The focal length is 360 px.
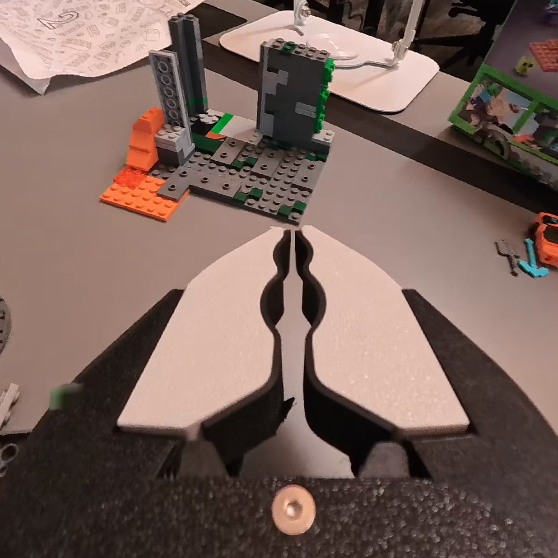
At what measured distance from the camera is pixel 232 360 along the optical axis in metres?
0.078

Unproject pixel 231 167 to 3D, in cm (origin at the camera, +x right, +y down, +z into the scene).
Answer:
(-3.4, -8.4, 26.7)

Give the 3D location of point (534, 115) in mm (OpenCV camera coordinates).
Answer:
(208, -133, 277)

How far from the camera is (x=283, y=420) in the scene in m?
0.173

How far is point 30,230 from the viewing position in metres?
0.225

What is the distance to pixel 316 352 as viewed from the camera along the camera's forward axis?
0.259 ft

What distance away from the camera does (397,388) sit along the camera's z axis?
0.233ft

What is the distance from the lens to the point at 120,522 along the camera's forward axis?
5.2 centimetres

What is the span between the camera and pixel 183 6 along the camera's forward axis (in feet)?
1.399

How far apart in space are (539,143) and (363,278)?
0.937 feet

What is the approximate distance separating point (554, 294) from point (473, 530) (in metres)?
0.238

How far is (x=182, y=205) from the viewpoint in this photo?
24.7 centimetres

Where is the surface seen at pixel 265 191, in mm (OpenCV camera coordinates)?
(-8, -64, 257)

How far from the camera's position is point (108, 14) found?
1.268 feet
